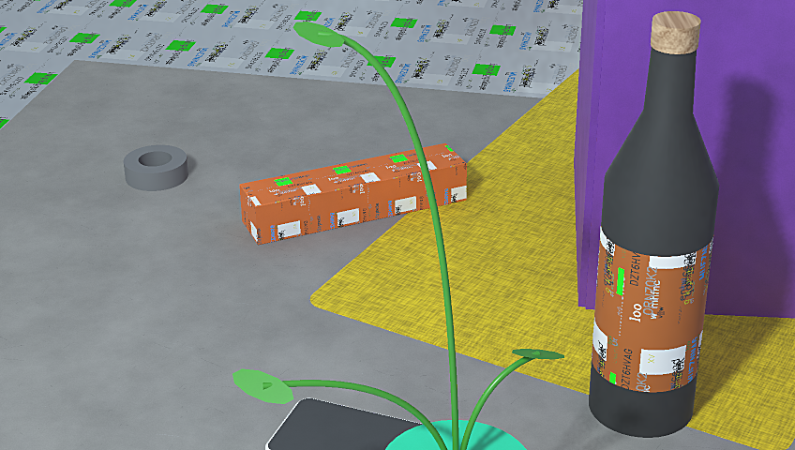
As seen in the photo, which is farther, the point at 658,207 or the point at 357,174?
the point at 357,174

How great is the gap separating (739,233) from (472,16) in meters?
2.419

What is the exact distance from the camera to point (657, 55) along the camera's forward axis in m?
0.893

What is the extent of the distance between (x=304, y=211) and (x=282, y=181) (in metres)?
0.038

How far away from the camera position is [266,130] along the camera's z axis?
4.749ft

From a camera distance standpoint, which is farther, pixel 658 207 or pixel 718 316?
pixel 718 316

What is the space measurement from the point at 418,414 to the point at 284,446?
19.4 cm

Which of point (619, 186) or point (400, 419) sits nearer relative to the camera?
point (619, 186)

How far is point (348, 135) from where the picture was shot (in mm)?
1436

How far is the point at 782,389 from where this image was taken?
1054 millimetres

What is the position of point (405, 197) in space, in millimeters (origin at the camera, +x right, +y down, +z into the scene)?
(7, -25, 1284)

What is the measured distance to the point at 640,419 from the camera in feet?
3.275

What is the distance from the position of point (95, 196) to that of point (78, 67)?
0.317 meters

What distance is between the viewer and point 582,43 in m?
1.271

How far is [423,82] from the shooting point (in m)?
3.124

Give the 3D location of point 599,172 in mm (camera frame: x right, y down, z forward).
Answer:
(156, -40, 1089)

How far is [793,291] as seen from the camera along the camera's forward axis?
1.125 metres

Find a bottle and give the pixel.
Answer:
(655, 250)

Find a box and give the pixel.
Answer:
[350, 193]
